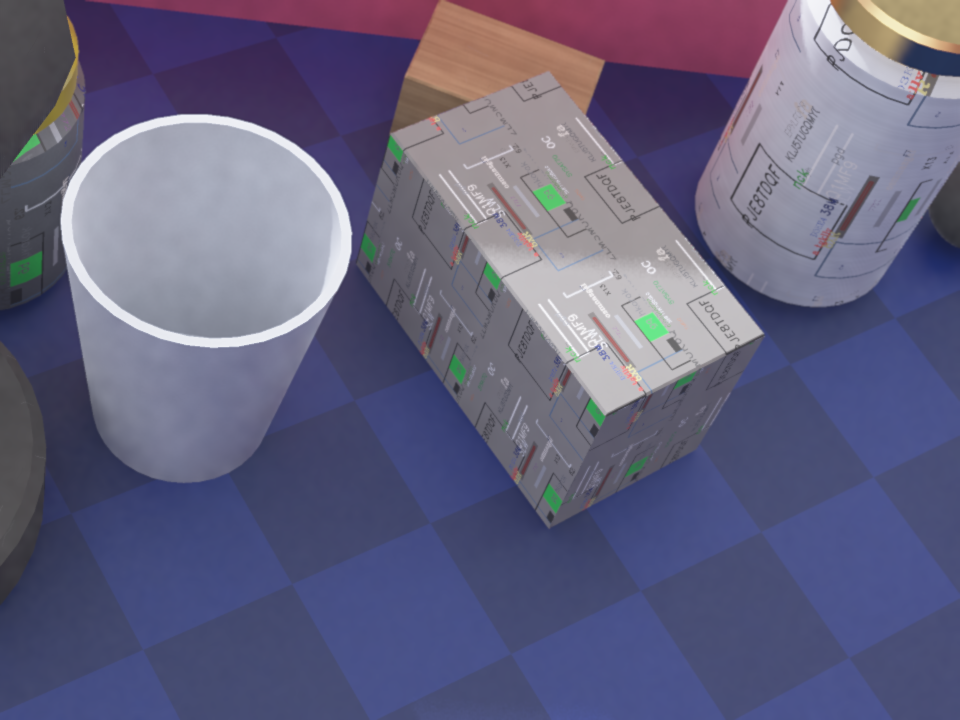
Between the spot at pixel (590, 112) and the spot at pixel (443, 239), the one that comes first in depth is the spot at pixel (443, 239).
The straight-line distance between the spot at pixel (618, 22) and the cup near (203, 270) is 21.9 cm.
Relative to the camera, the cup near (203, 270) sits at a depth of 62.5 cm.
